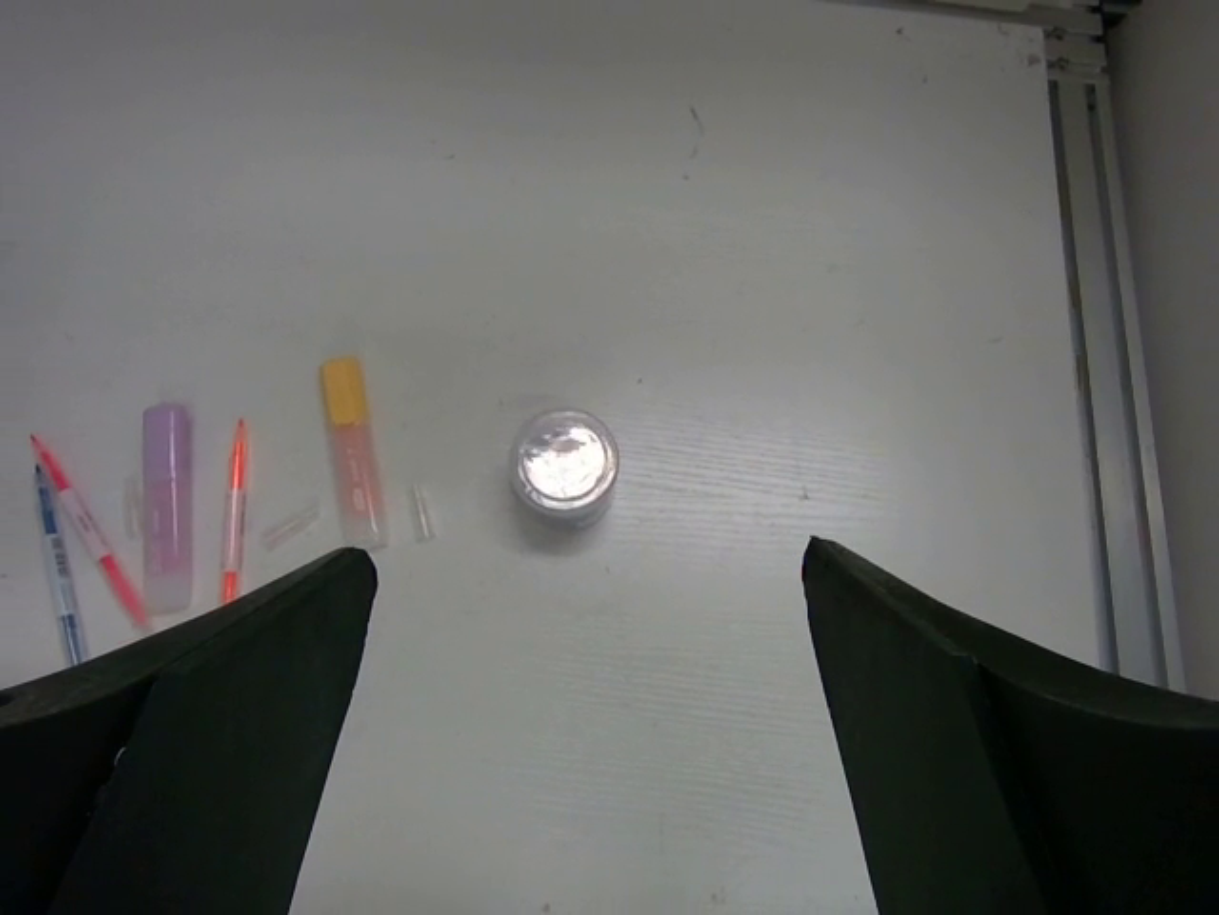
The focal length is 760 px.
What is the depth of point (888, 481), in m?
0.464
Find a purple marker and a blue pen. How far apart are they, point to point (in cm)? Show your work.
Purple marker: at (166, 420), depth ≈ 43.6 cm
Blue pen: at (52, 544), depth ≈ 42.6 cm
Difference across the image ≈ 9.4 cm
Depth difference = 43.6 − 42.6 = 1.0 cm
Distance = √(difference across the image² + depth difference²) = √(9.4² + 1.0²) = 9.5 cm
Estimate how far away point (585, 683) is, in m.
0.422
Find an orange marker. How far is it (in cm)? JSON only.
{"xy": [235, 506], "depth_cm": 43.5}
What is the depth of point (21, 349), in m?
0.457
